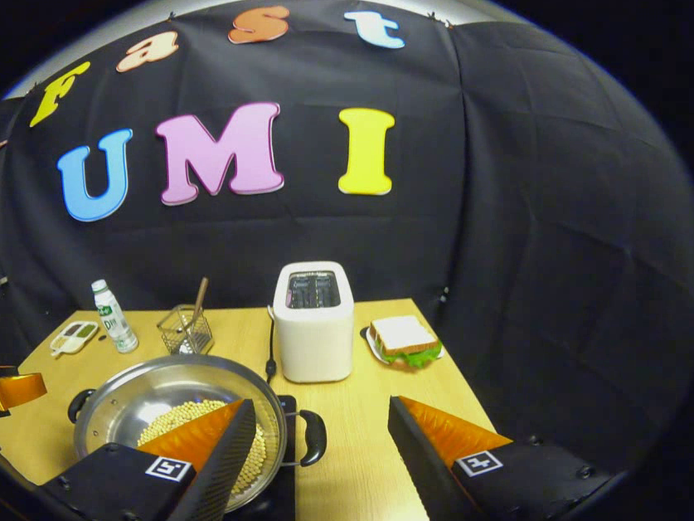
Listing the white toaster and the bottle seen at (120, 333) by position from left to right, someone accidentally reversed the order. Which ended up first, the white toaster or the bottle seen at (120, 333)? the white toaster
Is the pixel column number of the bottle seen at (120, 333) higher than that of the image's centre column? no
